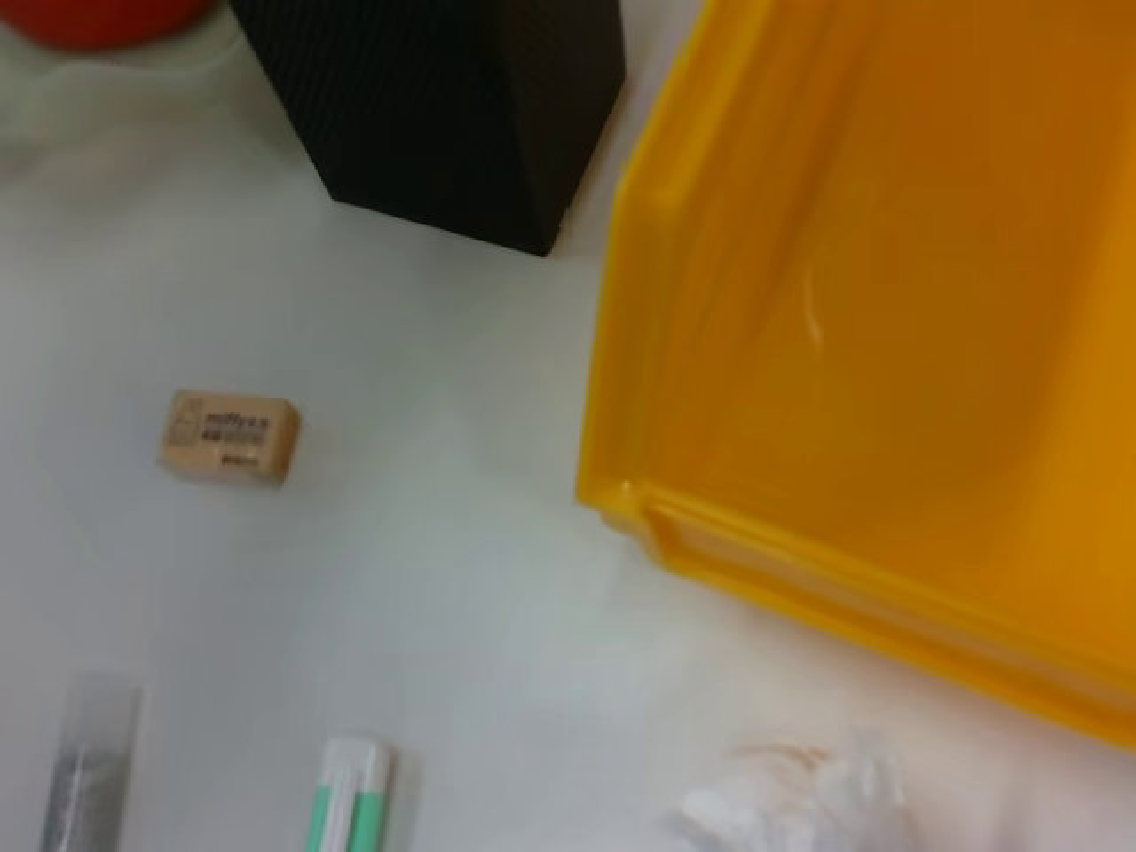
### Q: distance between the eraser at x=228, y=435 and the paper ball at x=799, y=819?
0.170 metres

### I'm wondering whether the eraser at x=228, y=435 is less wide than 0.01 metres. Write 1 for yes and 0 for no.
0

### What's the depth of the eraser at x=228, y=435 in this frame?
0.283 metres

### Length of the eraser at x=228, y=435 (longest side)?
0.033 metres

